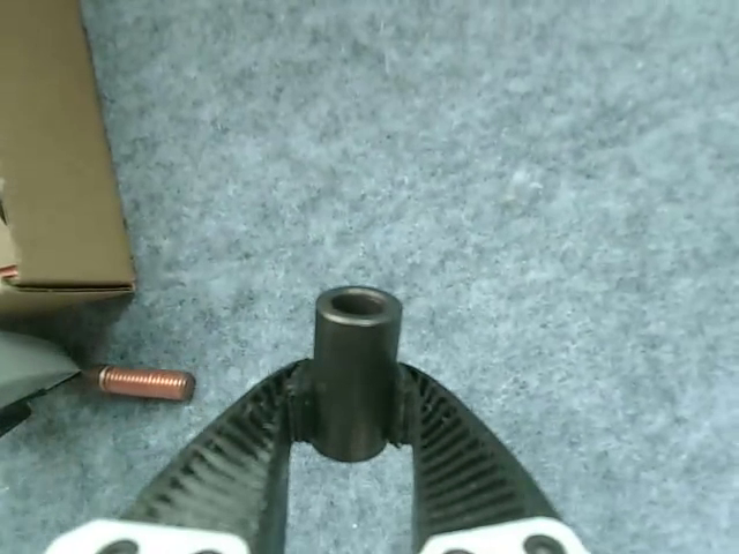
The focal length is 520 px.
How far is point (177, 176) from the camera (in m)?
0.181
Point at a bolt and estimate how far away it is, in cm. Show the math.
Pixel: (144, 382)
Edge pixels: (97, 379), (194, 387)
Span in the image = sqrt((194 - 97)**2 + (387 - 379)**2) = 97 px
Real span ~ 3.5 cm
Distance from the camera = focal length * real span / span in the image = 520 * 3.5 / 97 = 18.8 cm
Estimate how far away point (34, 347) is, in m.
0.156
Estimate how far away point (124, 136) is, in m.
0.185
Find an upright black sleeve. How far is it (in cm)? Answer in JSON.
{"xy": [352, 347], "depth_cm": 10.2}
